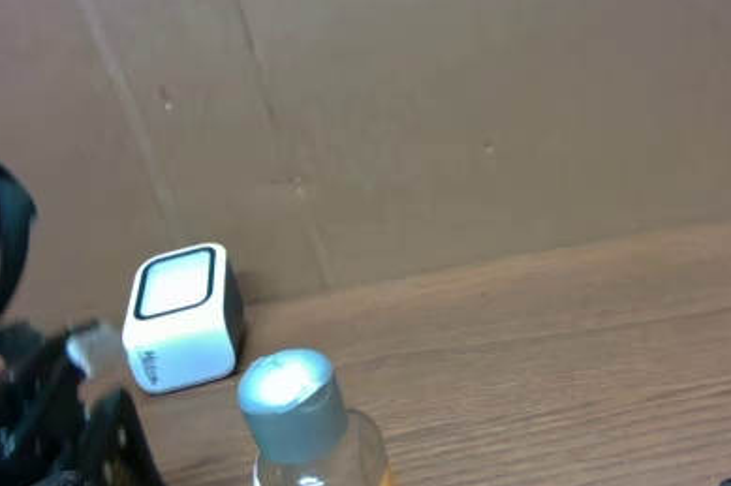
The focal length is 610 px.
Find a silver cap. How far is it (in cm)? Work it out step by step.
Position in the image: (290, 396)
Edges: (275, 353), (310, 460)
Size in pixels = √((310 − 275)² + (460 − 353)²) = 113 px
Physical size ≈ 3.5 cm
Depth = focal length × physical size ÷ size in pixels = 610 × 3.5 ÷ 113 = 18.9 cm
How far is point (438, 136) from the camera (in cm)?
58.3
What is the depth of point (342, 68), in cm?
56.2
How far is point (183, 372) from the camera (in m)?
0.525
